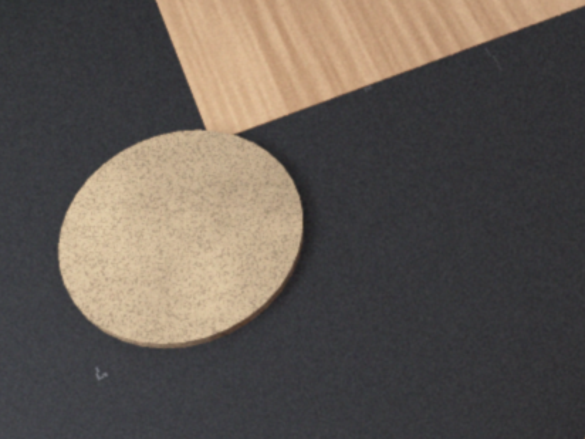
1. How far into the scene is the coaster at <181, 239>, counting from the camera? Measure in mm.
The depth is 471 mm.
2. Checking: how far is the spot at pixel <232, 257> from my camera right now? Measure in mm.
About 463 mm.
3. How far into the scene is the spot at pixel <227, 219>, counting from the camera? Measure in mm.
It's about 472 mm away.
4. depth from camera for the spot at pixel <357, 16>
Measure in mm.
Depth: 520 mm.
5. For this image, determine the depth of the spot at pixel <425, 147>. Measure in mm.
The depth is 481 mm.
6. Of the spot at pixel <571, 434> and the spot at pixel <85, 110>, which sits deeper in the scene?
The more distant is the spot at pixel <85, 110>.
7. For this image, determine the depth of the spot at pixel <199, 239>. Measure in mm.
Looks like 470 mm.
